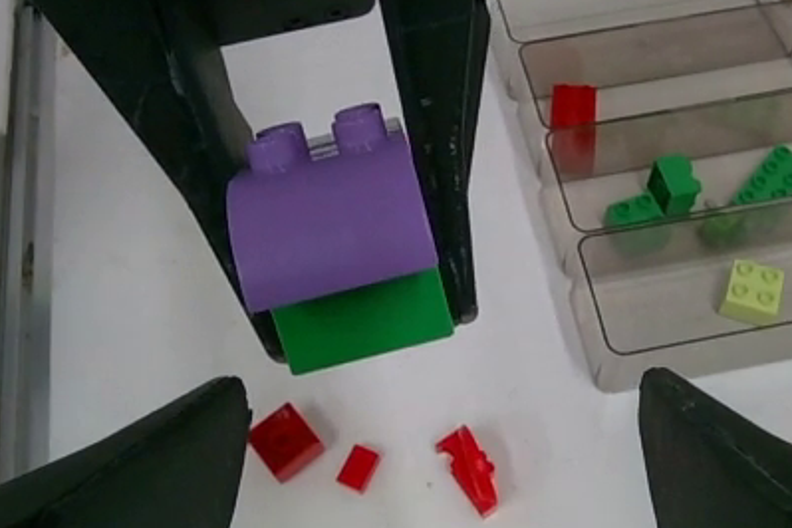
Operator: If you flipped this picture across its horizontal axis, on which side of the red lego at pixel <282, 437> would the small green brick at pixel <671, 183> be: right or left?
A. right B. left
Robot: A
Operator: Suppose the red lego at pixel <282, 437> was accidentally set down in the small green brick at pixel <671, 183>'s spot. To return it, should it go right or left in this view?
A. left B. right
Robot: A
